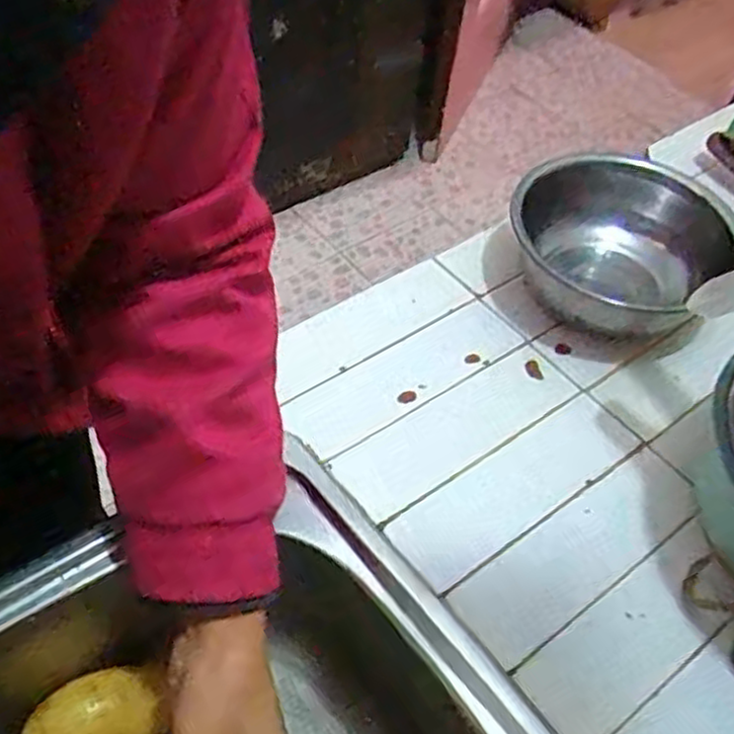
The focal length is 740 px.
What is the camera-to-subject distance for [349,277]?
178.2cm

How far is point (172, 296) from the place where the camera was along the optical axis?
0.363 m

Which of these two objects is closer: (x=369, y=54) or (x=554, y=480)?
(x=554, y=480)

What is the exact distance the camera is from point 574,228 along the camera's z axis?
0.680m

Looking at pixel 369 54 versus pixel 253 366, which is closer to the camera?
pixel 253 366

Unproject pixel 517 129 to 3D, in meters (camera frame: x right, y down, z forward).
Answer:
(0.405, -0.636, 2.077)

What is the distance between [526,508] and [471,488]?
44 millimetres

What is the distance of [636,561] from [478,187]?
1.551 meters

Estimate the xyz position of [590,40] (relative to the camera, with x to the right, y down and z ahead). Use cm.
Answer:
(66.5, -96.8, 231.5)

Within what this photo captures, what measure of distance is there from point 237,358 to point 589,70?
2174mm

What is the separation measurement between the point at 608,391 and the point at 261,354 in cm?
29.6

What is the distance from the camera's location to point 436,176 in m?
1.939

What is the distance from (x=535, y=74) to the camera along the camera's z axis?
7.653ft

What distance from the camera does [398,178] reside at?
1.934 metres

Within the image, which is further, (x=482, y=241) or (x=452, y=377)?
(x=482, y=241)

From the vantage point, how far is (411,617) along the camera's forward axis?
439mm

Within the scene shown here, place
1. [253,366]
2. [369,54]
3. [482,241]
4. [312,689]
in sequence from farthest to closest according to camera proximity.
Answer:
[369,54] → [482,241] → [312,689] → [253,366]

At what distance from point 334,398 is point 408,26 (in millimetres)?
1543

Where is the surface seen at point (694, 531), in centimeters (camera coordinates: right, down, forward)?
(21.3, 10.8, 47.8)

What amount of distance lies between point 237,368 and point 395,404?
0.198 meters

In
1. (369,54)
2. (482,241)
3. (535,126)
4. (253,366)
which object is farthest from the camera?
(535,126)

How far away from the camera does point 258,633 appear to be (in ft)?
1.296

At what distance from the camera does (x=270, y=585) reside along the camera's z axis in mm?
394
